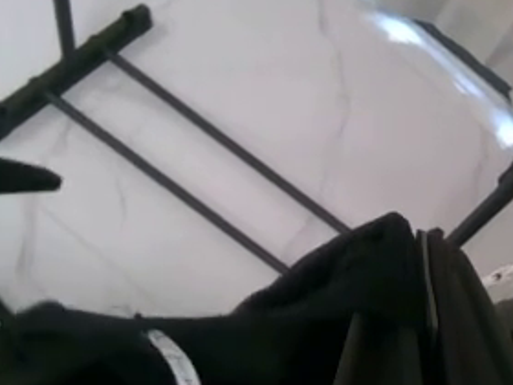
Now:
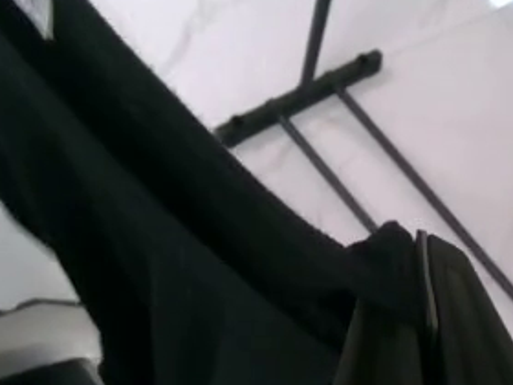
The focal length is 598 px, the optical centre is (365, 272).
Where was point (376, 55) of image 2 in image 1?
[143, 11]
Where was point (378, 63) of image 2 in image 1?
[147, 18]
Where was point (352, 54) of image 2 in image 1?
[115, 13]
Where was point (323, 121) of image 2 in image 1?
[101, 92]
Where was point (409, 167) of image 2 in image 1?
[207, 123]
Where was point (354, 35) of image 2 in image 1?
out of view
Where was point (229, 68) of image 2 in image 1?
out of view
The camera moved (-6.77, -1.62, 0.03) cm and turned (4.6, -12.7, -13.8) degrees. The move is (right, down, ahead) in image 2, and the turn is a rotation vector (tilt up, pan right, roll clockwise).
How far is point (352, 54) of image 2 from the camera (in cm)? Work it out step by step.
In image 1: (115, 13)
Lens distortion: small
Without the rotation = (115, 13) rotated by (-4.6, 12.7, 13.8) degrees = (320, 48)
Shift in x = 320 - 352 = -32 px
Pixels from centre = 320 - 365 = -45 px
Depth = (focal length × move right - pixels from centre × move ahead) / shift = (598 × (-6.77) - (-45) × 0.03) / (-32) = (-4048.46 - (-1.35)) / (-32) = -4047.11 / (-32) = 126.5 cm
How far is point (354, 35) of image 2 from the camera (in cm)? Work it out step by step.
In image 1: out of view, so can't triangulate
Depth by eye ≈ 129.3 cm
